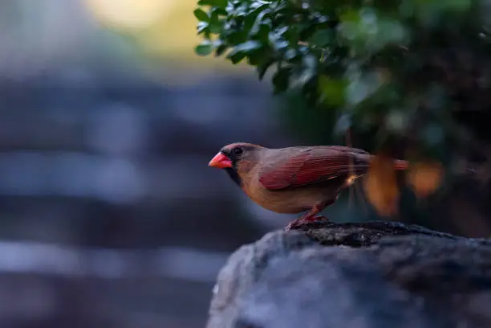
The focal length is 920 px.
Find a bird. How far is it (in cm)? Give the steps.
Position in the image: (294, 174)
Edges: (208, 165), (406, 168)
Apparent size = √((406 - 208)² + (168 - 165)²) = 198 px
True size ≈ 18.5 cm
Depth = focal length · true size / apparent size = 920 · 18.5 / 198 = 86.0 cm
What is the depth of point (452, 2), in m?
0.575
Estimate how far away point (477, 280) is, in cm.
69.5
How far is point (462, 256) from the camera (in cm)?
71.7
